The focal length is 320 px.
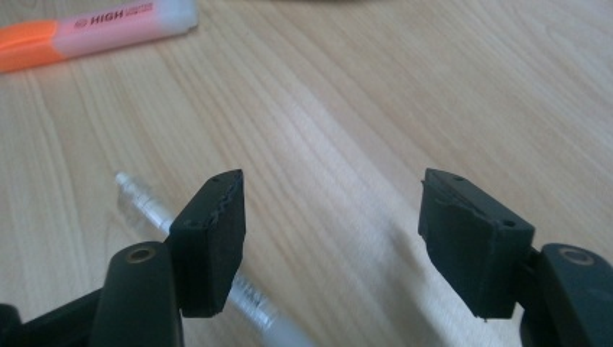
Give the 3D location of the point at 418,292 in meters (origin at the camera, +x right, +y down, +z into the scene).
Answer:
(0.041, 0.044, 0.114)

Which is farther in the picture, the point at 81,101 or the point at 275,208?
the point at 81,101

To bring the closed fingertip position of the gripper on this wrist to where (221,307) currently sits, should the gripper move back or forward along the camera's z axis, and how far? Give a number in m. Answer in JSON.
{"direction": "back", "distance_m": 0.038}

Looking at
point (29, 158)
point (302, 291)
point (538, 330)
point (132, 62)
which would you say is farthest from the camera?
point (132, 62)

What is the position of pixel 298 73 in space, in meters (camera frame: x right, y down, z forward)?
(-0.004, -0.052, 0.164)

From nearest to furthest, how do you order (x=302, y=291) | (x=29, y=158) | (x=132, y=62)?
1. (x=302, y=291)
2. (x=29, y=158)
3. (x=132, y=62)

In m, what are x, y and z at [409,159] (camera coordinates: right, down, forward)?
(0.045, -0.006, 0.137)

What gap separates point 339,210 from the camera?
0.428ft

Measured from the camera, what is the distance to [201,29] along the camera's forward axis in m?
0.19

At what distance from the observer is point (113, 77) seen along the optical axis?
0.17m

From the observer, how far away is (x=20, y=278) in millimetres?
129

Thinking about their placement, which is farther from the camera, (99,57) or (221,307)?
(99,57)

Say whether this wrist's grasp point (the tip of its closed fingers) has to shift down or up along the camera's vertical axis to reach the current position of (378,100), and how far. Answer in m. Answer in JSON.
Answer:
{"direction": "up", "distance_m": 0.042}

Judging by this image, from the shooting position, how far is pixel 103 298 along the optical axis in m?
0.05

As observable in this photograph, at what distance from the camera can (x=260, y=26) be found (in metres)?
0.18

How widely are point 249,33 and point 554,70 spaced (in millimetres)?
159

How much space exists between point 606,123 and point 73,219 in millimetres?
239

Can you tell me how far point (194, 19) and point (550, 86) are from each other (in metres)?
0.19

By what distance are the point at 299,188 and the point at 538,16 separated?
160mm

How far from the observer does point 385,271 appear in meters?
0.12

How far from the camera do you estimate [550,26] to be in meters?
0.16

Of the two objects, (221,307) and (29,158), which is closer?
(221,307)

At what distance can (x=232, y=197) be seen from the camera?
3.29 inches

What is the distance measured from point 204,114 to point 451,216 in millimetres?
124

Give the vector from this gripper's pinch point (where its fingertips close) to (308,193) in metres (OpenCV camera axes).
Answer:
(-0.008, 0.002, 0.022)

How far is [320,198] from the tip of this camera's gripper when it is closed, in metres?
0.02

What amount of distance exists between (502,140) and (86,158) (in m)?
0.20
